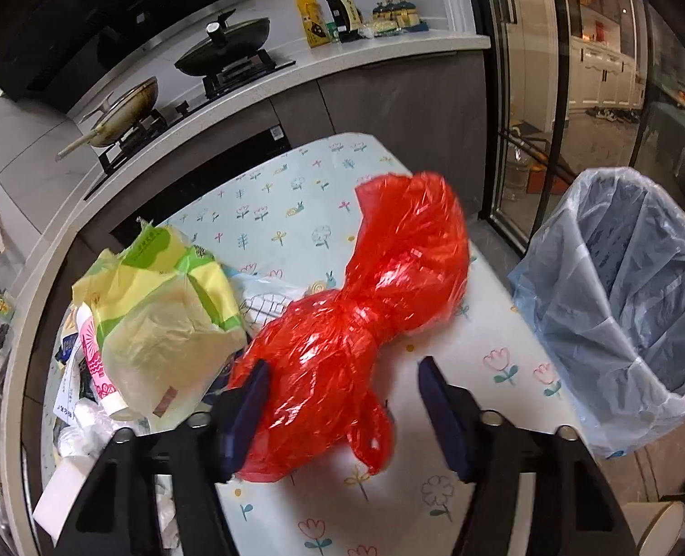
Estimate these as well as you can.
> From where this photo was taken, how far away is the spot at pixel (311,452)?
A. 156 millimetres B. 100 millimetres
B
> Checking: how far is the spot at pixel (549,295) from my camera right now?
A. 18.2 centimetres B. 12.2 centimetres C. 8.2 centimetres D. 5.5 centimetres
A
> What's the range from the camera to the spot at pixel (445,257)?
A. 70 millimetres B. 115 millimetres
B
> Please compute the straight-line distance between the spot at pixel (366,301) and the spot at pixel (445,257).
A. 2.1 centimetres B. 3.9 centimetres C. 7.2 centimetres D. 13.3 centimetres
B
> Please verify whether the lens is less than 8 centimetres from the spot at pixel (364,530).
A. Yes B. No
B
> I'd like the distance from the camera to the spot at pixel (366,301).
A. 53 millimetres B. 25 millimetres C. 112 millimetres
C
